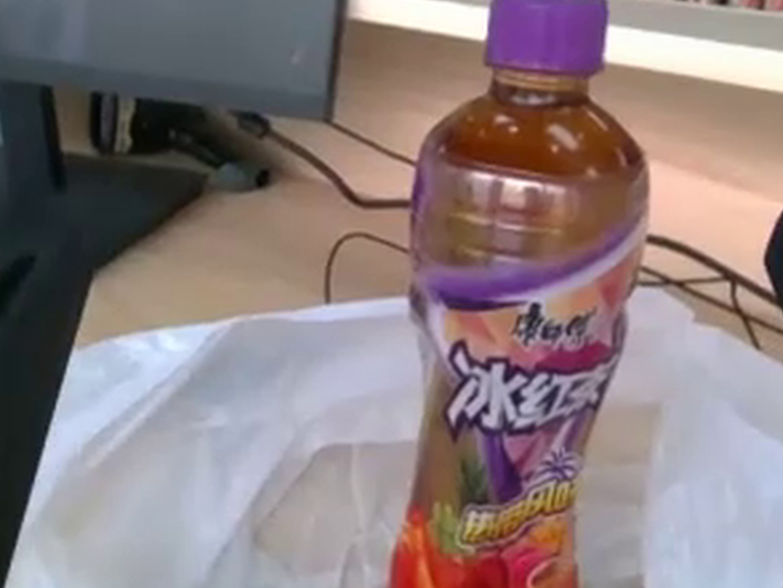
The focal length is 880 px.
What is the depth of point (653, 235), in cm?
53.1
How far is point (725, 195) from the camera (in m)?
0.529
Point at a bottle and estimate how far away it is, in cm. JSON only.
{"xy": [531, 166], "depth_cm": 21.2}
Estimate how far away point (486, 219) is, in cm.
21.5
